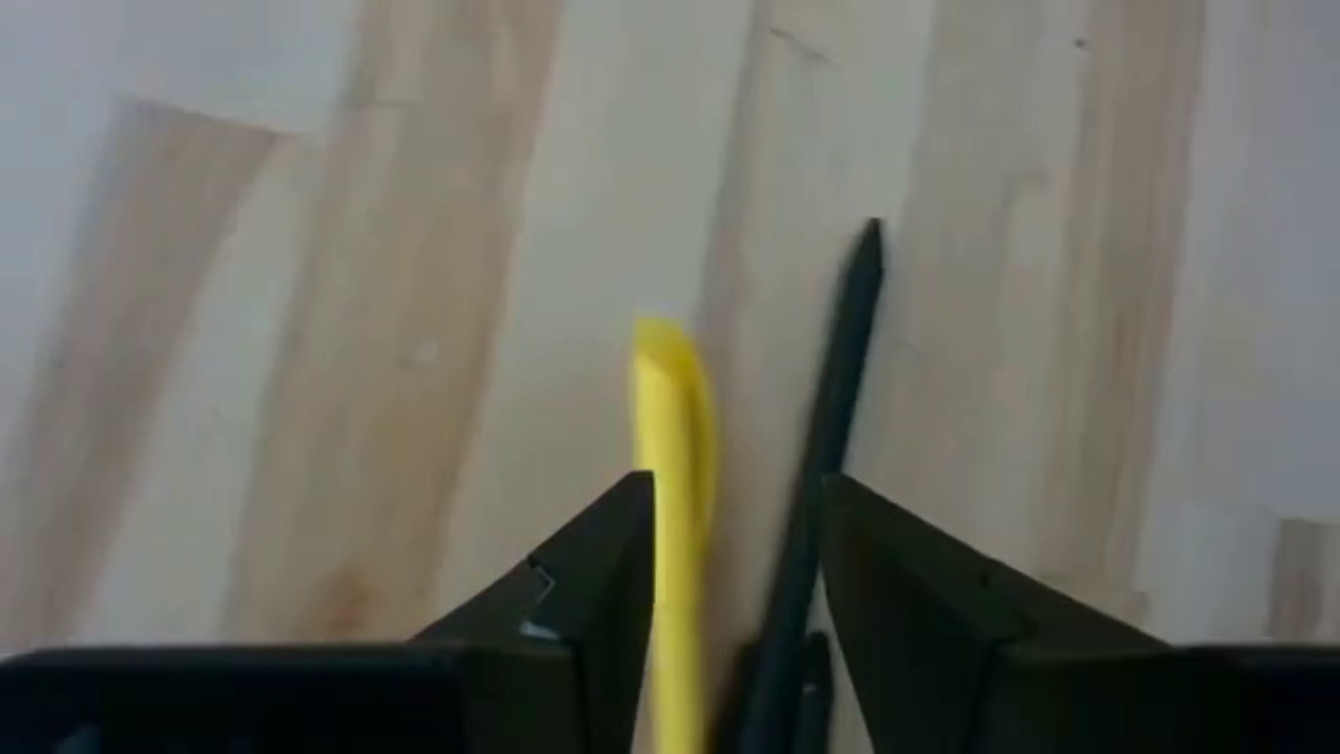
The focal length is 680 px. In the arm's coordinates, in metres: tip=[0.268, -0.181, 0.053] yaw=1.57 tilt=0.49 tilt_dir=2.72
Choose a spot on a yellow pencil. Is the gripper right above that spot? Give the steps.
Yellow pencil: pixel (675, 482)
Going straight down, the gripper lands at: (658, 481)
Error right in the image ≈ 0.001 m
Error up in the image ≈ 0.000 m
Image right, in the arm's axes = (cos(yaw), sin(yaw)) = (cos(1.57), sin(1.57)) = (0.001, 1.000)
Image up, in the arm's axes = (-sin(yaw), cos(yaw)) = (-1.000, 0.001)
Move = error right * image right + error up * image up = 0.001 * (0.001, 1.000) + 0.000 * (-1.000, 0.001) = (0.000, 0.001) m
New position = tip + move = (0.268, -0.181) + (0.000, 0.001) = (0.268, -0.180) m
Distance to move = sqrt(0.000^2 + 0.001^2) = 0.001 m
Lined up (within 0.02 m)? 0.001 < 0.02, so yes
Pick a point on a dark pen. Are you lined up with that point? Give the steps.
Dark pen: pixel (838, 398)
Going straight down, the gripper lands at: (658, 481)
Error right in the image ≈ 0.048 m
Error up in the image ≈ 0.021 m
Image right, in the arm's axes = (cos(yaw), sin(yaw)) = (cos(1.57), sin(1.57)) = (0.001, 1.000)
Image up, in the arm's axes = (-sin(yaw), cos(yaw)) = (-1.000, 0.001)
Move = error right * image right + error up * image up = 0.048 * (0.001, 1.000) + 0.021 * (-1.000, 0.001) = (-0.021, 0.048) m
New position = tip + move = (0.268, -0.181) + (-0.021, 0.048) = (0.247, -0.133) m
Distance to move = sqrt((-0.021)^2 + 0.048^2) = 0.052 m
Lined up (within 0.02 m)? 0.052 >= 0.02, so no
